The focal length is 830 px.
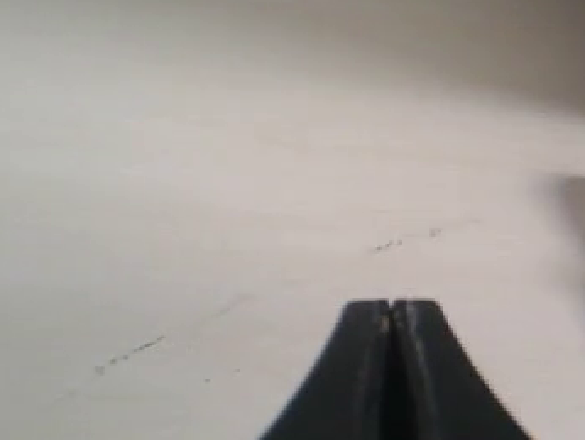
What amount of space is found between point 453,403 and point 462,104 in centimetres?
40.6

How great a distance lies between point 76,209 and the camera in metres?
0.41

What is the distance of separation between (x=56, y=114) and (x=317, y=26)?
0.18 meters

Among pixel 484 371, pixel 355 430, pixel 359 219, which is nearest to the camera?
pixel 355 430

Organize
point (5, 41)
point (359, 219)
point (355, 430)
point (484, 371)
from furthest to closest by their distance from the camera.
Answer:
point (5, 41) > point (359, 219) > point (484, 371) > point (355, 430)

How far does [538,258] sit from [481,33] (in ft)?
0.71

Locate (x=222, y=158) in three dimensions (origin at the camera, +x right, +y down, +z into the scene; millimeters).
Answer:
(-36, -32, 439)

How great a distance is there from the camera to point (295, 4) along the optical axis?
0.57 meters

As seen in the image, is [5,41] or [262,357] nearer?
[262,357]

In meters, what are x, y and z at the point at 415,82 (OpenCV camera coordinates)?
(0.074, -0.083, 0.495)

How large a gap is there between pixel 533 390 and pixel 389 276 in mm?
80

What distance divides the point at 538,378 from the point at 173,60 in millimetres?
300

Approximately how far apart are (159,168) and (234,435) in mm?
165

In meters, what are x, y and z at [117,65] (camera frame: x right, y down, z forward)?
(-0.105, -0.093, 0.510)

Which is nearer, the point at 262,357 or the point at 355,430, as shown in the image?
the point at 355,430

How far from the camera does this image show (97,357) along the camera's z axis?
34.4 centimetres

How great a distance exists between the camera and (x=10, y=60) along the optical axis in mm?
515

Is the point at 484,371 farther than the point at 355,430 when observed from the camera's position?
Yes

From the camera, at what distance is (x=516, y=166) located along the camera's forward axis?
430 mm

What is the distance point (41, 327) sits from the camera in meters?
0.36

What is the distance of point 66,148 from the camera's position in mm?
447

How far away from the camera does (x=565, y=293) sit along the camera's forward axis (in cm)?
36.0

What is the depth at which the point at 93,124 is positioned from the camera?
464mm
